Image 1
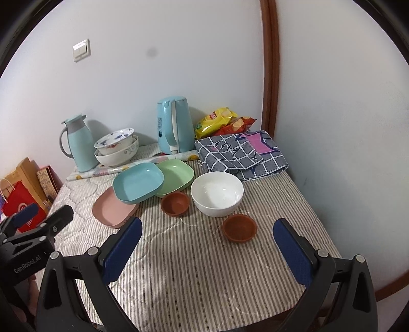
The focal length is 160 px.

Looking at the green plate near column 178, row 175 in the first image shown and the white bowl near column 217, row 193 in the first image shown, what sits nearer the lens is the white bowl.
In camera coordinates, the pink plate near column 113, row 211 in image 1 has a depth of 38.2 cm.
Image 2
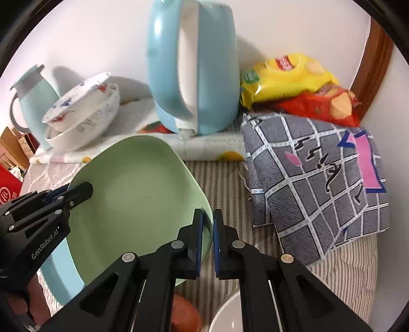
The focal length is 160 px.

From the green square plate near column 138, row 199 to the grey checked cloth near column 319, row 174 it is 21.5 cm.
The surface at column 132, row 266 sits 5.8 cm from the camera.
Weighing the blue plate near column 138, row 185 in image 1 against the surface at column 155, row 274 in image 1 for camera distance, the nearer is the surface at column 155, row 274 in image 1.
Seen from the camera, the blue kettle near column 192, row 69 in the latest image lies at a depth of 15.3 cm.
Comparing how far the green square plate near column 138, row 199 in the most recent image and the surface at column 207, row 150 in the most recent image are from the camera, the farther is the surface at column 207, row 150 in the most recent image.
